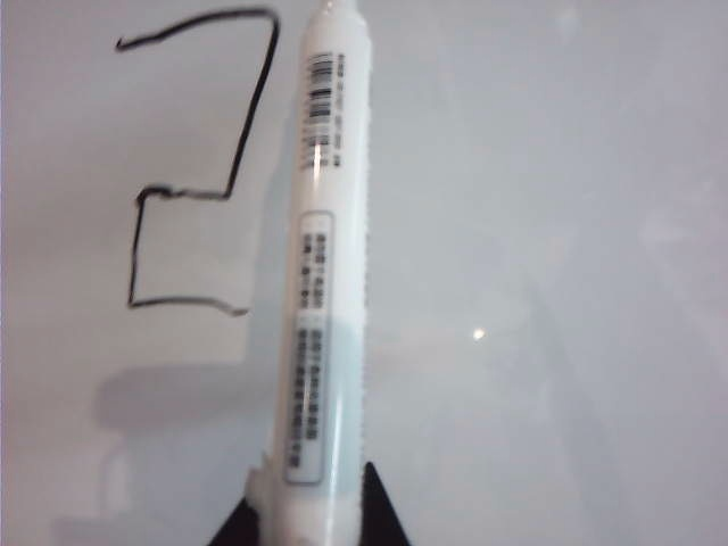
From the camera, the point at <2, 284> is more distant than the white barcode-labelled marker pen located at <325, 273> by 16cm.
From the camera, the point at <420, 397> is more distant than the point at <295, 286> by 13cm.
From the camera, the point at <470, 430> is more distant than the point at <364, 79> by 12cm.
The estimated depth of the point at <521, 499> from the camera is 23cm.
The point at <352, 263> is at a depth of 9cm.
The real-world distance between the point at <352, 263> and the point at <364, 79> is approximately 4cm.
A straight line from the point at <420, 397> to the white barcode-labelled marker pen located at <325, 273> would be 15cm long.
